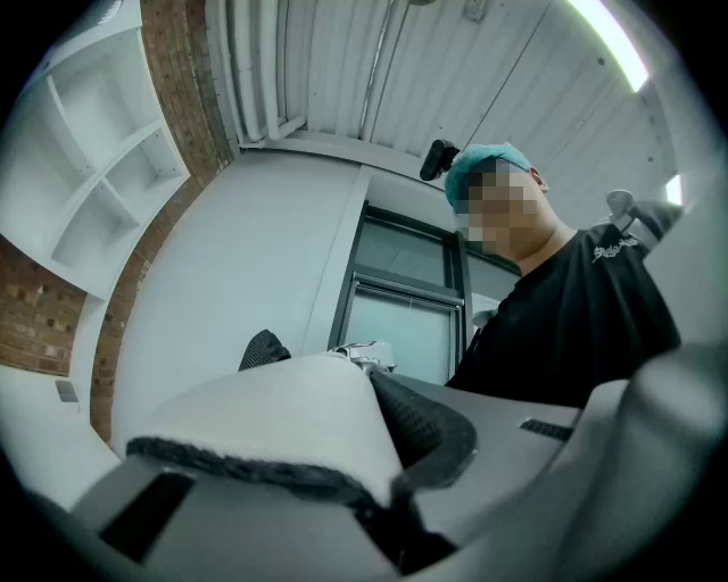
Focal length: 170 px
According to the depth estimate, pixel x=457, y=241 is 59.8 inches from the camera.
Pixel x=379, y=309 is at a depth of 45.3 inches.
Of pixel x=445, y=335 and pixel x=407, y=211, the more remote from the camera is pixel x=407, y=211.
